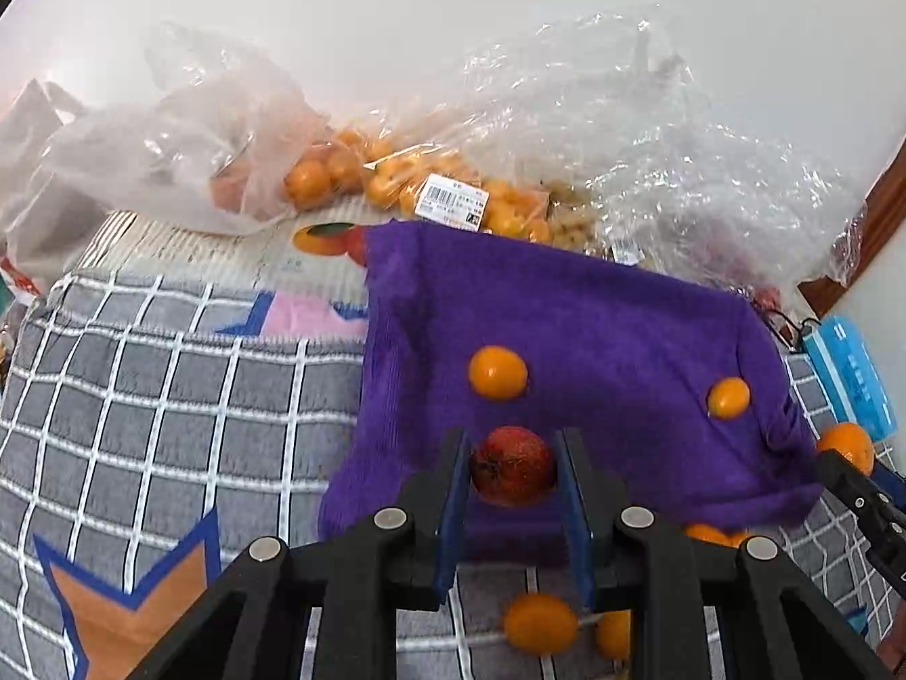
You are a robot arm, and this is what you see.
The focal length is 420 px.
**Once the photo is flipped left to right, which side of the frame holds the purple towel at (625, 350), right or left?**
Left

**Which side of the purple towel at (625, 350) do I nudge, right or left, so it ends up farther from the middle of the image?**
Left

